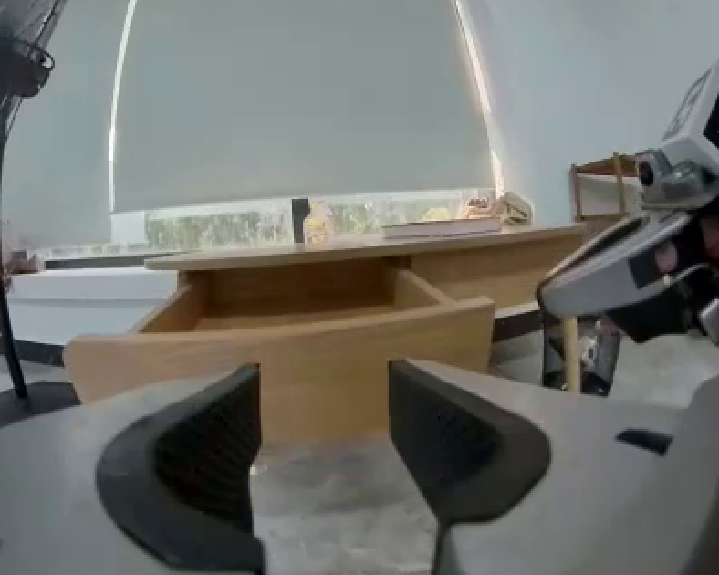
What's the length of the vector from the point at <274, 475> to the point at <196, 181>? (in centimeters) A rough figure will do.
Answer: 102 cm
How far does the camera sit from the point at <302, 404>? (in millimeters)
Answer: 226 mm
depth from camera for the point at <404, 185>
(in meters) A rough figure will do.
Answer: 1.11 m
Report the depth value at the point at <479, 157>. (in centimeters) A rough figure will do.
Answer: 116 cm
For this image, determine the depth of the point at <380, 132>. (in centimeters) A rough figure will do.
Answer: 104 cm
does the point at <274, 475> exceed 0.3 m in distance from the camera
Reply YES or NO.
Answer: YES
